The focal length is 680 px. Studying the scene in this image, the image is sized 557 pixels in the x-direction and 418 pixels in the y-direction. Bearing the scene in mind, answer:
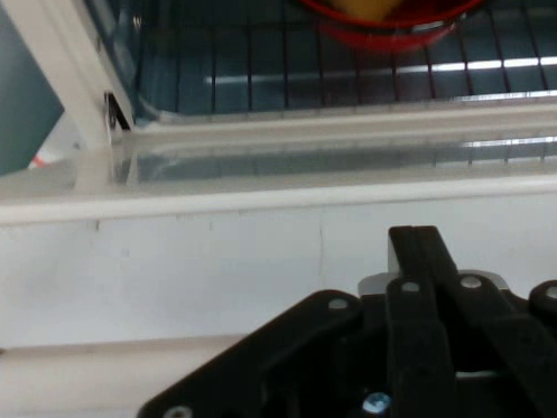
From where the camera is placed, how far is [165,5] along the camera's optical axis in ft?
1.664

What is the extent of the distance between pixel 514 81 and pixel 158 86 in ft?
0.797

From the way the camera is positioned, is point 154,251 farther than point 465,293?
Yes

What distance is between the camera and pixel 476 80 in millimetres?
458

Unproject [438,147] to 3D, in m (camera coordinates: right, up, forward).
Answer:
(0.099, 0.038, 0.415)

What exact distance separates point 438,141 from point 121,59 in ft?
0.651

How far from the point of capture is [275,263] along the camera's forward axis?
40.3 centimetres

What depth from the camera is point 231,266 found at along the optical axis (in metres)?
0.405

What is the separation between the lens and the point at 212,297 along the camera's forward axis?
39.6cm

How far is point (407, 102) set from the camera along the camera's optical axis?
45.1cm

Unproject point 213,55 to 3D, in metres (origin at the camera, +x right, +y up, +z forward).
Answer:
(-0.046, 0.110, 0.483)

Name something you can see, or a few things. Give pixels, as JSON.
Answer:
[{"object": "handle", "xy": [99, 374]}]

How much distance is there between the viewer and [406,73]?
1.525 feet

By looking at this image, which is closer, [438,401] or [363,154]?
[438,401]

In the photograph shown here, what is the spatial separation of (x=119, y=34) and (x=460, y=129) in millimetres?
215

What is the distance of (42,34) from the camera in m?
0.341

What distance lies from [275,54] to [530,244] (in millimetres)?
217

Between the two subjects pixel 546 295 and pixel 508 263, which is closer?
pixel 546 295
